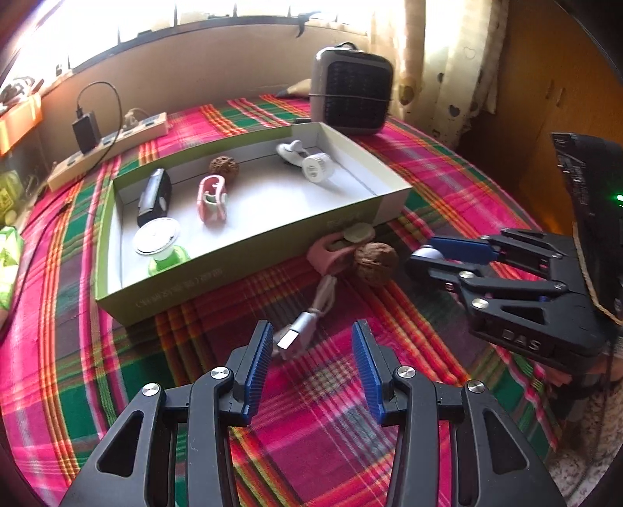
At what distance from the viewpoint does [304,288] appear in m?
0.154

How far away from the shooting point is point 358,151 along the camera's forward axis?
0.212 metres

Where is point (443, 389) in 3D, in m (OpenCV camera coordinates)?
(0.048, 0.045, 0.069)

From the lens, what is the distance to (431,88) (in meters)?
0.583

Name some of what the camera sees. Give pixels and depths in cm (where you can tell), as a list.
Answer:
- white USB cable [311, 312]
- walnut [375, 261]: 14.0 cm
- green-and-white cardboard tray [249, 250]: 13.3 cm

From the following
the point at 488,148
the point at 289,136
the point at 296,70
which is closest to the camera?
the point at 289,136

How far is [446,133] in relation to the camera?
0.716 m

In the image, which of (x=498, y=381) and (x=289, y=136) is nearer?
(x=498, y=381)

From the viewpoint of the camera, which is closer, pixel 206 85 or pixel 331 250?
pixel 331 250

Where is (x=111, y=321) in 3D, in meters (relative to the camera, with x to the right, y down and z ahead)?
(-0.137, 0.038, 0.119)

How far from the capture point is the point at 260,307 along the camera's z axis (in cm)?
14.2

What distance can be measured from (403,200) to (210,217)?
16.0 cm

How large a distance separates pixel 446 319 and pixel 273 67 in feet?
2.069

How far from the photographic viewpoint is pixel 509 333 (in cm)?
7.9

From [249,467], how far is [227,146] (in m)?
0.259

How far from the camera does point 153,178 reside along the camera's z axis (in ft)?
0.561

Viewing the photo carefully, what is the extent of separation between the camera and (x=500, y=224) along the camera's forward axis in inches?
9.07

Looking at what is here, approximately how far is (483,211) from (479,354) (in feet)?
0.640
